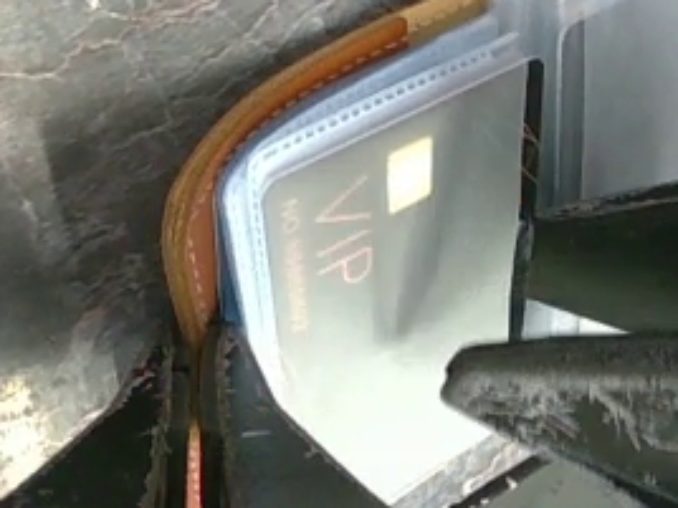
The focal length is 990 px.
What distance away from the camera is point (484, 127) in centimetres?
16.3

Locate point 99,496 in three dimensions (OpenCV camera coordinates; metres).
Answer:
(-0.020, 0.021, 0.083)

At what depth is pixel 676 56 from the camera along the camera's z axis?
0.619 ft

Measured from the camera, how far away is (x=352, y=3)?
0.495 ft

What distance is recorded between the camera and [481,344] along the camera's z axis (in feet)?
0.544

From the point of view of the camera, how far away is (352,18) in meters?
0.152

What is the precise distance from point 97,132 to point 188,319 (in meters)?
0.032

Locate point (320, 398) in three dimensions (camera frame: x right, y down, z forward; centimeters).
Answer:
(-0.4, 2.4, 16.5)

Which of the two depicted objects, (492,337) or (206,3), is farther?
(492,337)

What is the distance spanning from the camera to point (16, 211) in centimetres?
12.7

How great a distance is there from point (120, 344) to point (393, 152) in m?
0.051

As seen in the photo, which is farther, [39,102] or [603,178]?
[603,178]

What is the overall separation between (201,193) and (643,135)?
0.310 feet

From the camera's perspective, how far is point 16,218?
0.127 m

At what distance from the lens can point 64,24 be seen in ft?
0.396

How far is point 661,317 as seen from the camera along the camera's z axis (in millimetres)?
186

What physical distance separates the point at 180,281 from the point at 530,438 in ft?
0.206

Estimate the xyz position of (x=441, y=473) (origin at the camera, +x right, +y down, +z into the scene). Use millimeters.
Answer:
(22, 48, 225)

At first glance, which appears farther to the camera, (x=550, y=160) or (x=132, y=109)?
(x=550, y=160)

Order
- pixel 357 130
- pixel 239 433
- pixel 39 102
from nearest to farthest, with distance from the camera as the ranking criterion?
pixel 239 433 → pixel 39 102 → pixel 357 130

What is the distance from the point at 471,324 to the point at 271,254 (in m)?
0.055

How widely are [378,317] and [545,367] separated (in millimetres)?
28

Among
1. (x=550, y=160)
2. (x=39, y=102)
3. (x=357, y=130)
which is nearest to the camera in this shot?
(x=39, y=102)
